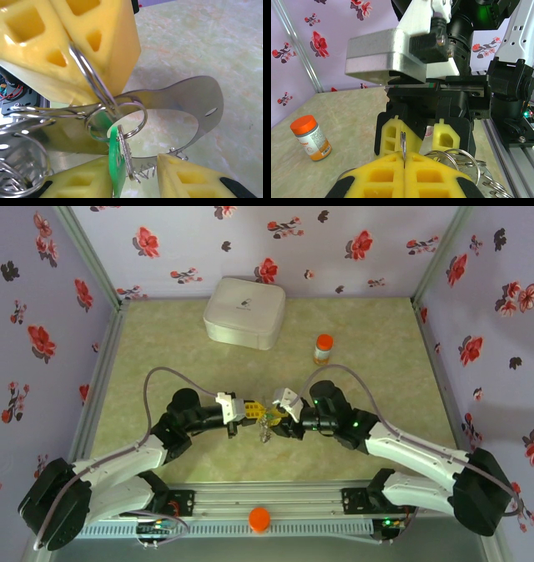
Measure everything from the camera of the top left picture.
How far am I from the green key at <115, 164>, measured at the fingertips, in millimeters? The distance separating the green key at <115, 164> from the fingertips is 23mm.
